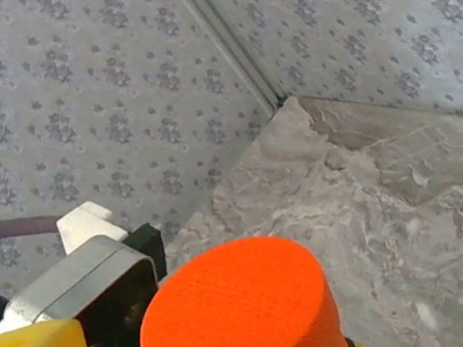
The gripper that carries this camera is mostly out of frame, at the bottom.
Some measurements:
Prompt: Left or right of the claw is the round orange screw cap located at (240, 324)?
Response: left

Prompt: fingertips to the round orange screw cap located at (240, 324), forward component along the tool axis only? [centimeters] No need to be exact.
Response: 3

